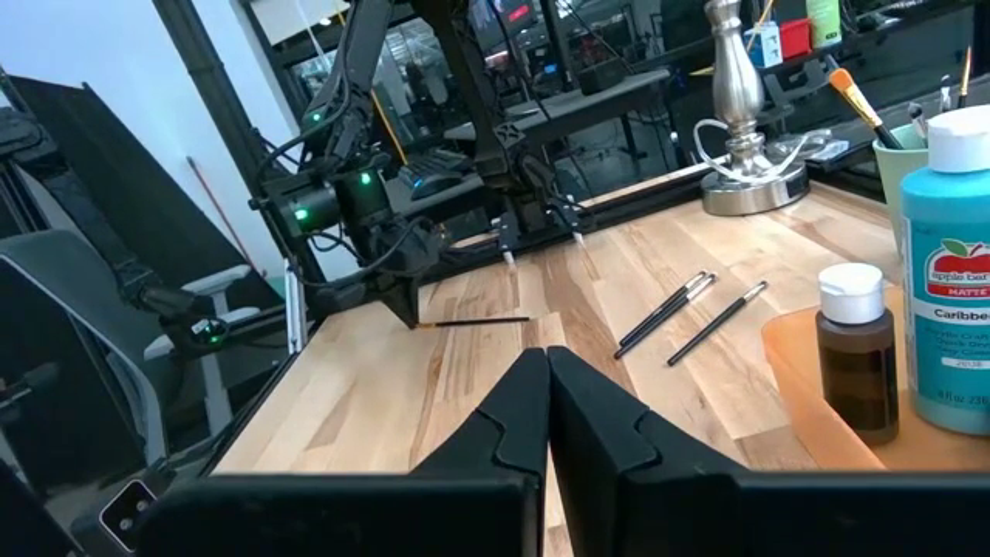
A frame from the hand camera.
Operator: Left or right: which way must the jaws travel to line up with the small brown bottle seen at 854,319?
Robot: Right
Operator: The green cup seen at 899,163: nearer than 300 millimeters to the end effector's fingertips?
Robot: No
Operator: If I wanted my jaws lined up with the tall teal bottle seen at 944,191, how far would I slide sideways?
Robot: 182 millimeters right
Operator: How far ahead along the tool axis is the small brown bottle seen at 854,319 from the TCP?
Robot: Roughly 128 millimeters
